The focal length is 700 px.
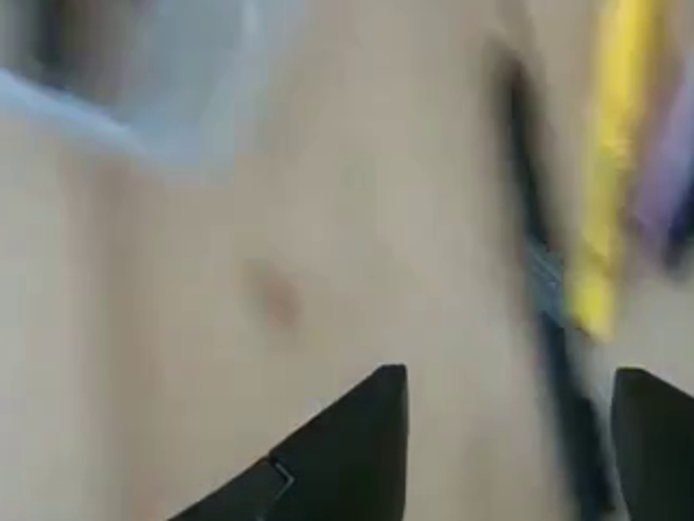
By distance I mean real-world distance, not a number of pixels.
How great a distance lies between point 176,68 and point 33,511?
0.442 ft

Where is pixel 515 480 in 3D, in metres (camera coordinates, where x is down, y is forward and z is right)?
(0.061, 0.188, 0.047)

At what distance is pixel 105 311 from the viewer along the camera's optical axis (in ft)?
0.699

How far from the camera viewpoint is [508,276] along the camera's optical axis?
0.663 feet

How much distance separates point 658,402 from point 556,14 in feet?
0.554

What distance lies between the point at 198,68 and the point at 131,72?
0.068 ft

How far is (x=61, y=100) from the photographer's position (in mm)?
231

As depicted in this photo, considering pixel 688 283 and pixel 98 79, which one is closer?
pixel 688 283

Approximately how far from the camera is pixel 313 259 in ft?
0.690

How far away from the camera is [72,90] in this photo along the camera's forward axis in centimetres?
23.1

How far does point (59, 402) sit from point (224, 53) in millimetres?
115

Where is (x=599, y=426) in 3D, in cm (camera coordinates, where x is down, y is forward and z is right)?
(4.7, 18.9, 7.1)

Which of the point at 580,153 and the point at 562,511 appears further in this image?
the point at 580,153

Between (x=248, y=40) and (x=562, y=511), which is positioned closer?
(x=562, y=511)

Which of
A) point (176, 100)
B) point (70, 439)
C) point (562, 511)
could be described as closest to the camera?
point (562, 511)

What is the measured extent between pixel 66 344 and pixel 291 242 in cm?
7.0

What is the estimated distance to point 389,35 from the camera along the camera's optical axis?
0.225 m

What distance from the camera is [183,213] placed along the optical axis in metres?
0.218

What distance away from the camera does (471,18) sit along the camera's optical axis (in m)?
0.223

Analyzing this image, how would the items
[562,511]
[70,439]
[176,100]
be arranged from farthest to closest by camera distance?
[176,100], [70,439], [562,511]

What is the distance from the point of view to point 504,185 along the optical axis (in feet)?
0.684

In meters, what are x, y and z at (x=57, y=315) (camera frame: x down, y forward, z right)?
(0.016, 0.214, -0.082)

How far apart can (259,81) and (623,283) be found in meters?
0.128
